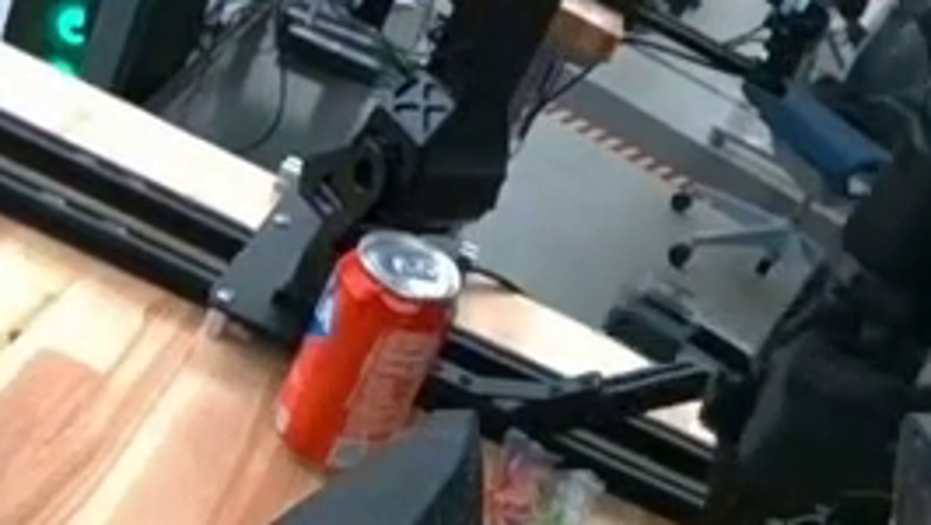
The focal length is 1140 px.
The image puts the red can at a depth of 0.571m.
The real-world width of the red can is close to 0.063m.
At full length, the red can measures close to 0.130m.
